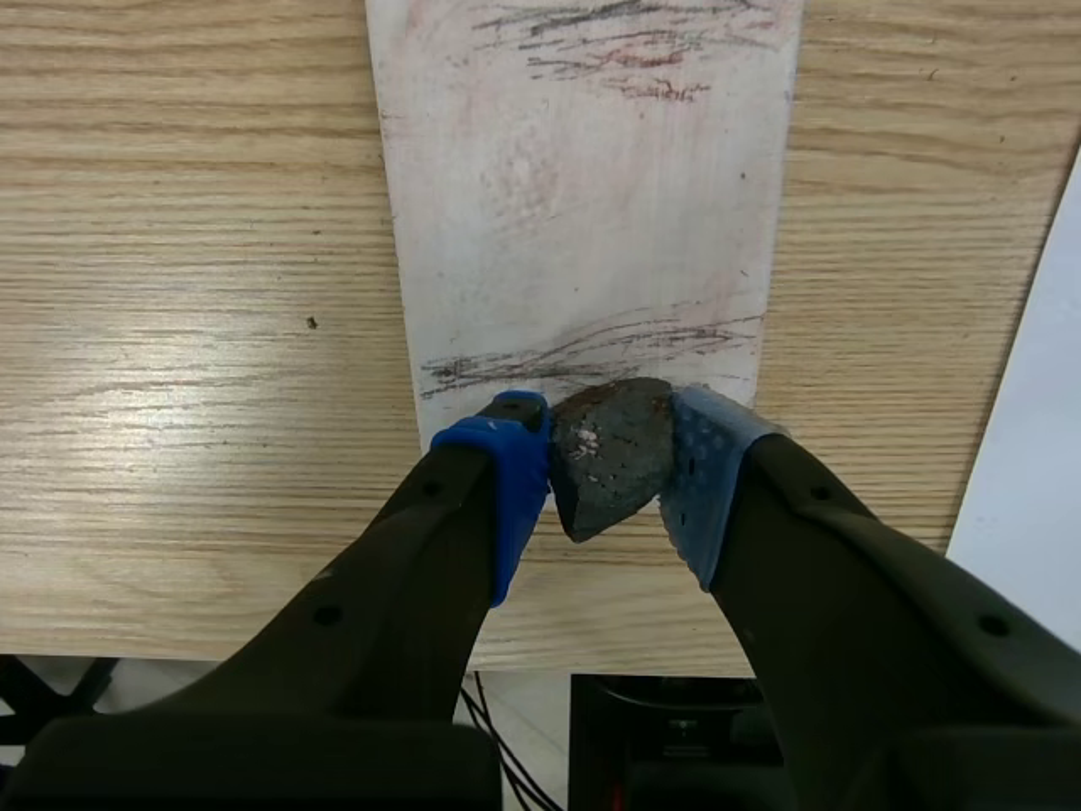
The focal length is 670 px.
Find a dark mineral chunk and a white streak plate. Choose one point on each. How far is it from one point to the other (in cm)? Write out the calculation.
Dark mineral chunk: pixel (612, 443), depth: about 12.6 cm
White streak plate: pixel (558, 203), depth: about 10.4 cm
Offset across the image: about 4.0 cm
Depth offset = 12.6 - 10.4 = 2.2 cm
Total distance = sqrt(offset across the image^2 + depth offset^2) = sqrt(4.0^2 + 2.2^2) = 4.6 cm
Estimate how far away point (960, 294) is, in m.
0.121
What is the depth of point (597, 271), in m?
0.108
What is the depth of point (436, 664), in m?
0.096
